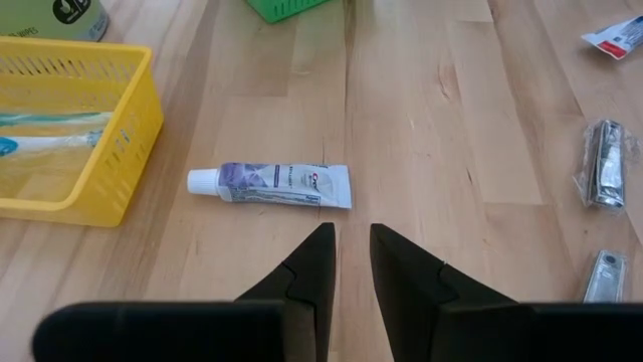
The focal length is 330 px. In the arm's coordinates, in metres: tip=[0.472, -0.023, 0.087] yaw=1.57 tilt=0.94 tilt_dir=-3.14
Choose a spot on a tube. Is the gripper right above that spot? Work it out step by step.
Tube: at (272, 186)
Spot straight below the gripper: (343, 305)
Gap right in the picture ≈ -0.042 m
Gap up in the picture ≈ 0.064 m
Picture right, in the arm's axes = (cos(yaw), sin(yaw)) = (cos(1.57), sin(1.57)) = (0.001, 1.000)
Picture up, in the arm's axes = (-sin(yaw), cos(yaw)) = (-1.000, 0.001)
Move = gap right × picture right + gap up × picture up = -0.042 × (0.001, 1.000) + 0.064 × (-1.000, 0.001) = (-0.064, -0.042) m
Target = tip + move = (0.472, -0.023) + (-0.064, -0.042) = (0.408, -0.065) m
Distance to move = √((-0.064)² + (-0.042)²) = 0.077 m
Lined up (within 0.02 m)? 0.077 ≥ 0.02, so no
